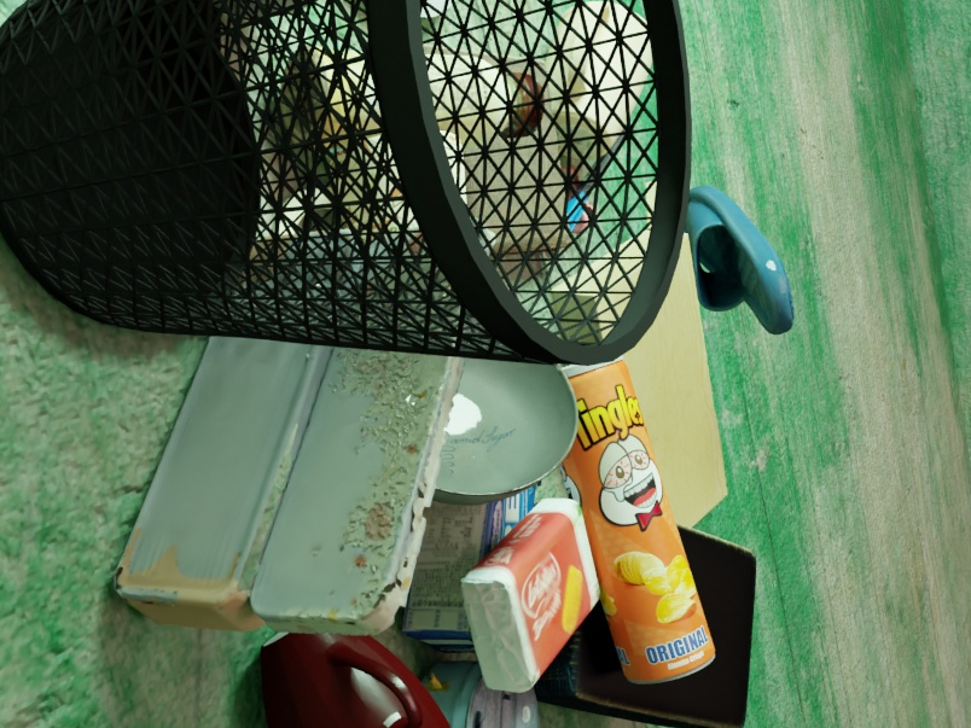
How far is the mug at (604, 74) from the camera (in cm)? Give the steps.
Edges: (622, 4), (567, 131)
Real size across the view ≈ 11.1 cm
Apparent size = √((622 - 567)² + (131 - 4)²) = 138 px
Focal length ≈ 1110 px
Distance from the camera = focal length × real size / apparent size = 1110 × 11.1 / 138 = 89.3 cm
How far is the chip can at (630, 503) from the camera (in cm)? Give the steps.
Edges: (580, 366), (673, 680)
Real size across the view ≈ 21.7 cm
Apparent size = √((673 - 580)² + (680 - 366)²) = 327 px
Distance from the camera = focal length × real size / apparent size = 1110 × 21.7 / 327 = 73.7 cm
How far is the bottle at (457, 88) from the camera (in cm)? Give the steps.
Edges: (281, 96), (544, 104)
Real size across the view ≈ 15.7 cm
Apparent size = √((544 - 281)² + (104 - 96)²) = 263 px
Distance from the camera = focal length × real size / apparent size = 1110 × 15.7 / 263 = 66.3 cm
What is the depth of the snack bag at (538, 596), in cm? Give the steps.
Edges: (572, 500), (493, 689)
Real size across the view ≈ 12.6 cm
Apparent size = √((572 - 493)² + (689 - 500)²) = 205 px
Distance from the camera = focal length × real size / apparent size = 1110 × 12.6 / 205 = 68.2 cm
